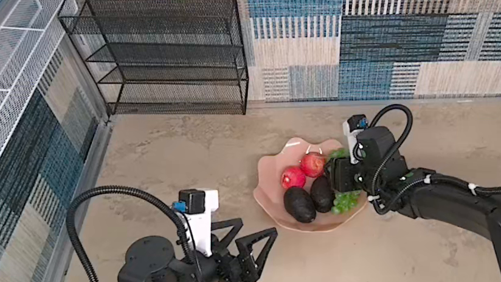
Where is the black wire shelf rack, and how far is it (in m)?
(146, 45), 1.124 m
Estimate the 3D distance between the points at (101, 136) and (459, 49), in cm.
95.8
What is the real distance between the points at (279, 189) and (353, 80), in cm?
39.0
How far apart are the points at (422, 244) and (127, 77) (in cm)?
81.9
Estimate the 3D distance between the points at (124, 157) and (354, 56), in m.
0.623
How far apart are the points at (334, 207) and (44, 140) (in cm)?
64.6
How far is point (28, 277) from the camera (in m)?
0.934
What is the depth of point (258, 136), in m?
1.171
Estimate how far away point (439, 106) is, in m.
1.229
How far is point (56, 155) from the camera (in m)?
1.055
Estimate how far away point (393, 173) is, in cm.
79.0
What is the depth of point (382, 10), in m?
1.069
